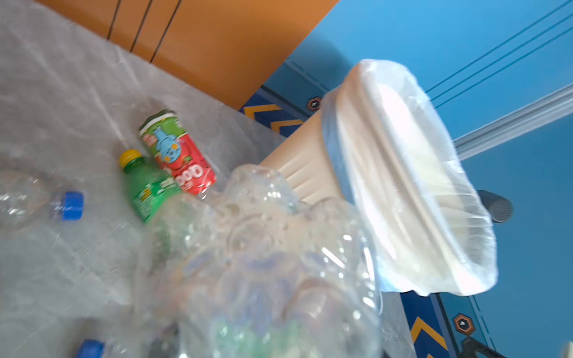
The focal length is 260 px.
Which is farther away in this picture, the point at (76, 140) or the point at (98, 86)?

the point at (98, 86)

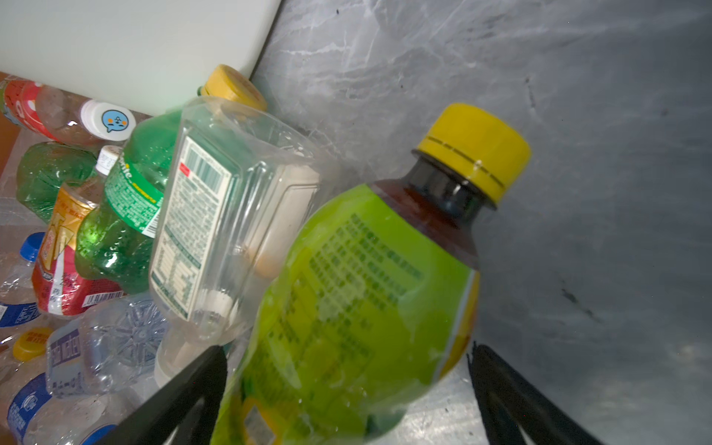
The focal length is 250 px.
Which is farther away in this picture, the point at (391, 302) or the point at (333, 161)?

the point at (333, 161)

